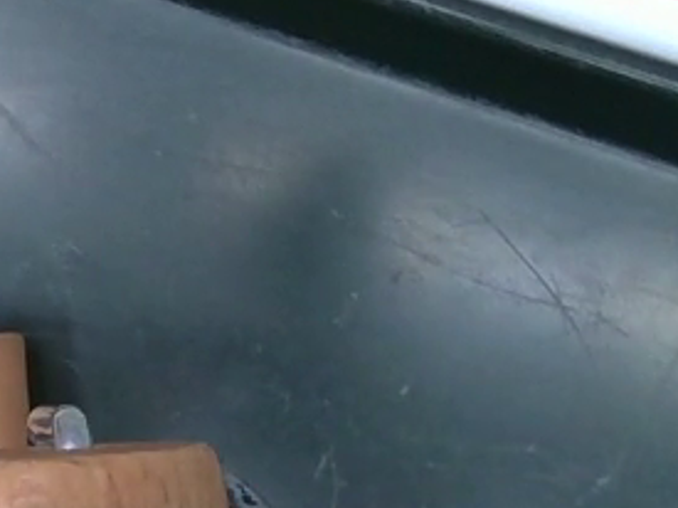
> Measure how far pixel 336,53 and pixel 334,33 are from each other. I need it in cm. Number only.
0.6
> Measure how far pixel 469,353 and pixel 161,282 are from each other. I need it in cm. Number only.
7.2
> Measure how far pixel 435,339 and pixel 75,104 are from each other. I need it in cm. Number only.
10.0
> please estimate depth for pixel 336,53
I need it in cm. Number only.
25.2
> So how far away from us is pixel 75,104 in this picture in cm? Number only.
25.0
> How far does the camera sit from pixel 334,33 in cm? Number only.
24.6
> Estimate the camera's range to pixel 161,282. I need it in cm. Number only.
25.1
